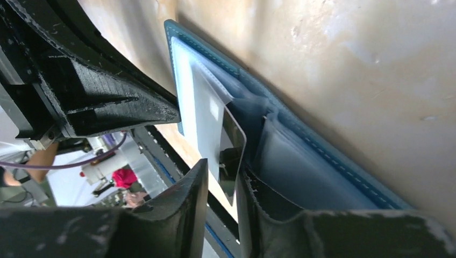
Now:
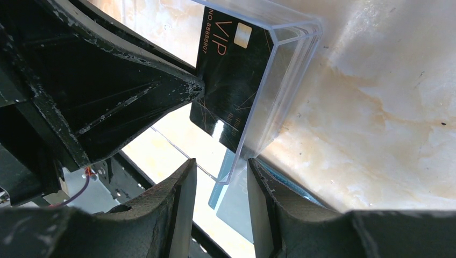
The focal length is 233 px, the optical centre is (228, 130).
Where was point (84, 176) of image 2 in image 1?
[122, 133]
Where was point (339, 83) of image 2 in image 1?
out of view
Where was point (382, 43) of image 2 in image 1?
out of view
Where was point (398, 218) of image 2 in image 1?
on the gripper
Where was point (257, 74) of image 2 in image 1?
out of view
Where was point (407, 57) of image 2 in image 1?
out of view
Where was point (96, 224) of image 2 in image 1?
on the gripper
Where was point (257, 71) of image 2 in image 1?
out of view
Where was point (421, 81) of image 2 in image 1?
out of view
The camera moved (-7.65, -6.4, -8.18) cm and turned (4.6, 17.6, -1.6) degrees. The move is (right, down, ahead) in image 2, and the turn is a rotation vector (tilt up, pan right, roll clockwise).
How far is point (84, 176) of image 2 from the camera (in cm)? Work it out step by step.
Match in image 1: (122, 133)
Lens distortion: small
Without the rotation = (122, 133) rotated by (-4.6, -17.6, 1.6) degrees = (17, 150)
Parallax in x = 17 - 84 = -67 px
Pixels from centre = 17 - 228 = -211 px
Depth = (focal length * move right - pixels from centre * move ahead) / parallax = (233 * (-7.65) - (-211) * (-8.18)) / (-67) = (-1782.45 - 1725.98) / (-67) = -3508.43 / (-67) = 52.4 cm
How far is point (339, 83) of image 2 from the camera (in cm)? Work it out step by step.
Match in image 1: out of view, so can't triangulate
Estimated depth ~ 13.8 cm
